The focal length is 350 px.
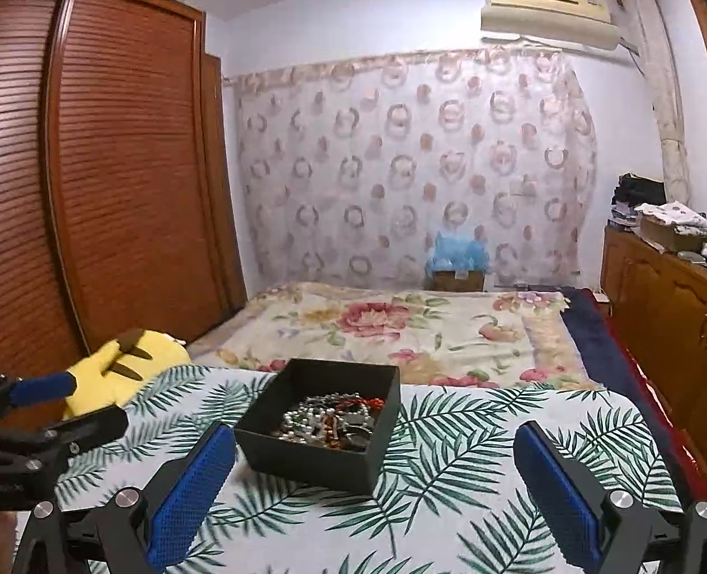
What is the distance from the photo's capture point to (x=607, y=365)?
0.797 metres

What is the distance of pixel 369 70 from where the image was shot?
1.853m

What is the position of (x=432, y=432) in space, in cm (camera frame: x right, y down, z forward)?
(7.9, 14.5, 32.0)

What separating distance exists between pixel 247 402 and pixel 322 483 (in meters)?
0.175

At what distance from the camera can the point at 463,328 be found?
114.5 cm

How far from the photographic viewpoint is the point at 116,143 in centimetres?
83.5

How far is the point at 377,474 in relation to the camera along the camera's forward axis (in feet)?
0.868

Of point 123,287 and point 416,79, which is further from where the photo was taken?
point 416,79

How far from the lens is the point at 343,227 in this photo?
7.268 feet

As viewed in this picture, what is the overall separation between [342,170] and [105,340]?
5.507 ft

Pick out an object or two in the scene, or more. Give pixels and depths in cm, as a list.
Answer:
- jewelry (329, 417): 33.1 cm
- wooden wardrobe (97, 177): 78.0 cm
- box (315, 459): 25.3 cm

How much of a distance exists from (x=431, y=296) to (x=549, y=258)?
103.4cm

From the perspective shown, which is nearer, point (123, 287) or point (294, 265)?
point (123, 287)

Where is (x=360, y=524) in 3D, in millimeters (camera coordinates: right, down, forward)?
(3, 187, 227)

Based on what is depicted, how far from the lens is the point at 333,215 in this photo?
2.205 m

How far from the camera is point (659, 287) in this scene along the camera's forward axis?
3.748 ft

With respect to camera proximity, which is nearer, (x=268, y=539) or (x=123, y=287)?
(x=268, y=539)

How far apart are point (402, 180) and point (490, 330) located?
124.2 centimetres
